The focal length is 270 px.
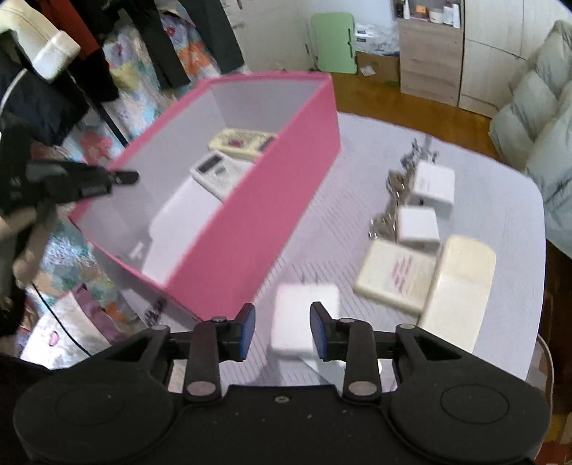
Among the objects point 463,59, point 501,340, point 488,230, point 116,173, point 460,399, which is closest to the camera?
point 460,399

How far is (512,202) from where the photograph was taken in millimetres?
253

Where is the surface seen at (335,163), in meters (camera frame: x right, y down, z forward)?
(0.065, -0.091, 0.347)

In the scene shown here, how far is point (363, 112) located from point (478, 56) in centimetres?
95.0

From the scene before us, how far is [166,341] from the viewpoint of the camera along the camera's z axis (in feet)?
0.261

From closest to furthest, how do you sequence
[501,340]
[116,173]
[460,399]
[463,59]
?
[460,399] < [501,340] < [116,173] < [463,59]

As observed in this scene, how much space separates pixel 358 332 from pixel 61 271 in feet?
3.551

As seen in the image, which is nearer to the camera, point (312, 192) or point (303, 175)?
point (303, 175)

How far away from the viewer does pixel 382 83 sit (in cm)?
187.8

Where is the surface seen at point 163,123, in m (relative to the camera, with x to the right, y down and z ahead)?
(-0.165, -0.151, 0.325)

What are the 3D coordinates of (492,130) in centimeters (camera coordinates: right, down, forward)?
(75.2, -38.7, 73.5)

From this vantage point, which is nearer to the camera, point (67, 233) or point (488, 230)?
point (488, 230)

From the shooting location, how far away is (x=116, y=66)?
645 mm

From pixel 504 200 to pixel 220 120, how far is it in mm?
434

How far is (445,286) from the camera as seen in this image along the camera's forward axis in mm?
176

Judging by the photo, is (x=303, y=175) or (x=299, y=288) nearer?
(x=299, y=288)

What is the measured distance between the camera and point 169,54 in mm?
818

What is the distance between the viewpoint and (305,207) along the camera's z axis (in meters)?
0.304

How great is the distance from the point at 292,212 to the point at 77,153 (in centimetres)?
84.4

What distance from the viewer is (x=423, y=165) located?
11.01 inches

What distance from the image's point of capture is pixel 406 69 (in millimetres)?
1573

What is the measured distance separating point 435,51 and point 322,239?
187.7 cm

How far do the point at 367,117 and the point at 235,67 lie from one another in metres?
1.061
